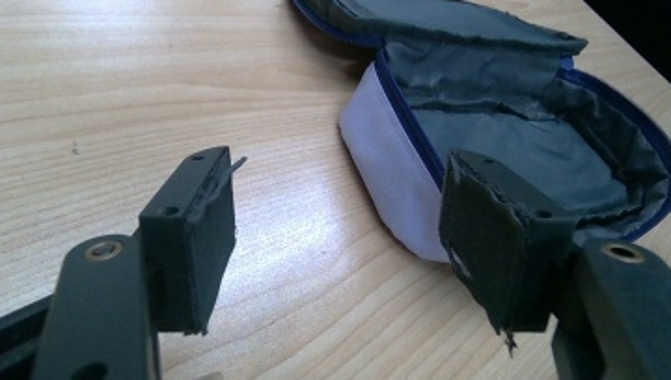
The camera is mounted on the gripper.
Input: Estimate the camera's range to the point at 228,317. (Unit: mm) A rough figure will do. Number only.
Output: 147
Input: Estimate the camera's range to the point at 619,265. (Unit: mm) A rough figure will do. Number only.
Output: 69
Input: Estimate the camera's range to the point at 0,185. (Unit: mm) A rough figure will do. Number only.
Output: 137
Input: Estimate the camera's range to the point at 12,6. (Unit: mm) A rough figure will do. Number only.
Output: 176
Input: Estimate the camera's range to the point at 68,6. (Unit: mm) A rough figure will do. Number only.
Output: 189
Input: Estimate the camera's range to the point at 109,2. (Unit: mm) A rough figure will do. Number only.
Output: 201
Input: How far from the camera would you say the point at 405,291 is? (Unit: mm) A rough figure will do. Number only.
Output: 186
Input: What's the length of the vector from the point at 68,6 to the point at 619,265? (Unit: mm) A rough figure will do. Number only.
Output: 238
